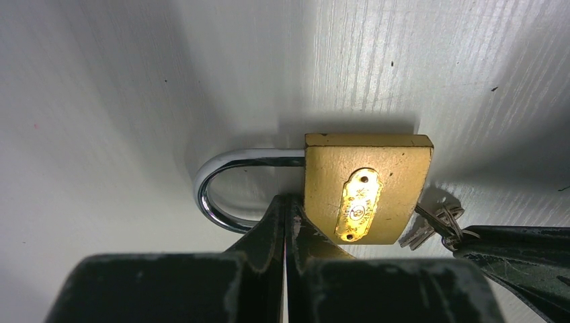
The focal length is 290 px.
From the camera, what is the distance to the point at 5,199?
0.15 m

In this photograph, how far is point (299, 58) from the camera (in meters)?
0.10

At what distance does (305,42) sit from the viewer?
9.7cm

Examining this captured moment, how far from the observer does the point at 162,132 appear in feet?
0.39

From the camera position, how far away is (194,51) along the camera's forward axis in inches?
3.88

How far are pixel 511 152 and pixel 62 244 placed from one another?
0.804ft

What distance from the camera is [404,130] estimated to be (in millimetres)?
120

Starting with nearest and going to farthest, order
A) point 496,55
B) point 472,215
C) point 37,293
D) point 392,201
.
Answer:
point 496,55 → point 392,201 → point 472,215 → point 37,293

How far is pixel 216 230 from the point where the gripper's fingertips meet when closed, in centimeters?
4.6

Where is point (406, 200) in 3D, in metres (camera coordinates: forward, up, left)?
(0.124, -0.016, -0.050)

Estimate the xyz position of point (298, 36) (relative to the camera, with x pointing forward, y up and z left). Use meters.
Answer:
(0.095, 0.041, -0.003)

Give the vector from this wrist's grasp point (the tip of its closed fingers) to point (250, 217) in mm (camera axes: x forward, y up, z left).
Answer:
(4, -10, 19)

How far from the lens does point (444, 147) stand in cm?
12.6

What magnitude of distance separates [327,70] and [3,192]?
168 mm

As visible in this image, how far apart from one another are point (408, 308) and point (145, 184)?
0.450ft

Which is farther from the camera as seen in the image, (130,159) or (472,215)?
(472,215)

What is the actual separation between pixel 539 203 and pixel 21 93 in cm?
23.9

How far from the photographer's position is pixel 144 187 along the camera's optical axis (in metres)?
0.14

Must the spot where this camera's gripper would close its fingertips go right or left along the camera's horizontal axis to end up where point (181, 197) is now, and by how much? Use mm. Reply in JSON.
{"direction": "left", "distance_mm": 53}

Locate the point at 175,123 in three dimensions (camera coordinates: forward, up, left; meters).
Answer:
(0.117, 0.016, 0.046)

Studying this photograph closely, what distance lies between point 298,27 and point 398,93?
0.04 m

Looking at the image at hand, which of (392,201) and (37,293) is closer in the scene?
(392,201)

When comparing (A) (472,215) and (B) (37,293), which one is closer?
(A) (472,215)

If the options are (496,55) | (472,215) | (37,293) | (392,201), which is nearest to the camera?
(496,55)

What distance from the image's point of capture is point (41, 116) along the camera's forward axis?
4.52 inches

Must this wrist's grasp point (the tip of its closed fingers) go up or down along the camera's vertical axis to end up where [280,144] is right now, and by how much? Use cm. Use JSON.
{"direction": "up", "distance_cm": 2.6}

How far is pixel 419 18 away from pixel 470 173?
80 mm
